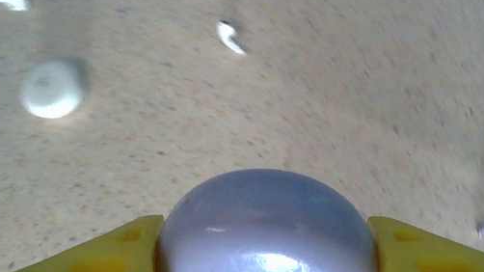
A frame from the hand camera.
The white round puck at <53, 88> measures 4.7 cm across.
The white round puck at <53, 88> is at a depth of 29.8 cm.
